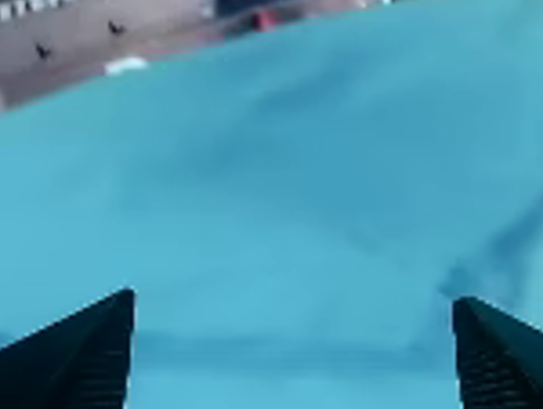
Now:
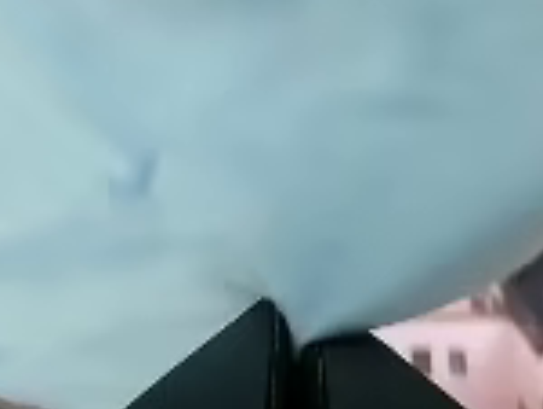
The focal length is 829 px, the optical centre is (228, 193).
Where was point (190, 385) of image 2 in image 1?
on the gripper
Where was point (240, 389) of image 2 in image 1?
on the gripper
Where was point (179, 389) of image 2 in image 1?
on the gripper
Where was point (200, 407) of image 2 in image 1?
on the gripper
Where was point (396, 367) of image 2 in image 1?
on the gripper
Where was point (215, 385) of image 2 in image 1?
on the gripper
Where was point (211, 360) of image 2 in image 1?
on the gripper
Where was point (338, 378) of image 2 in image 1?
on the gripper
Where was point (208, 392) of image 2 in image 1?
on the gripper
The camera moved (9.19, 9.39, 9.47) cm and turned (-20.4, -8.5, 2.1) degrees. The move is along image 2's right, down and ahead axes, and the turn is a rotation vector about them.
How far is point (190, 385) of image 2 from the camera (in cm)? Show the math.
Match in image 1: it moves with the camera, so can't triangulate
Depth by eye ≈ 11.8 cm
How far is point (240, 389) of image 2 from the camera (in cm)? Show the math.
Match in image 1: it moves with the camera, so can't triangulate
Depth by eye ≈ 11.6 cm
